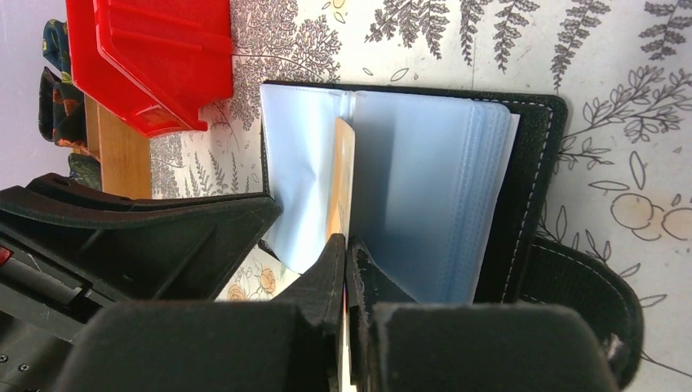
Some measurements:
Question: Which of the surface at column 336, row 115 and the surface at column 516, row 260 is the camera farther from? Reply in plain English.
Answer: The surface at column 336, row 115 is deeper.

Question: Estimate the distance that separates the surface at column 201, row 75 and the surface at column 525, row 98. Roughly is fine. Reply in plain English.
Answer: Somewhere around 20cm.

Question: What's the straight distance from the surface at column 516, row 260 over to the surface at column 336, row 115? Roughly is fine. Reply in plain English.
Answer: Around 9cm, point to point.

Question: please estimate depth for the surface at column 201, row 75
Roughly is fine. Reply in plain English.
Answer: Looks like 23cm.

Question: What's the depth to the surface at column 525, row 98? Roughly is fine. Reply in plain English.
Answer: I'd estimate 11cm.

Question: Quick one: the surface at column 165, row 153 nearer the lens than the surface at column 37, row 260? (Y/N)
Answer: N

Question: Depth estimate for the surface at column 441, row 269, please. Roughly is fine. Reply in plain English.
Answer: 13cm, roughly.

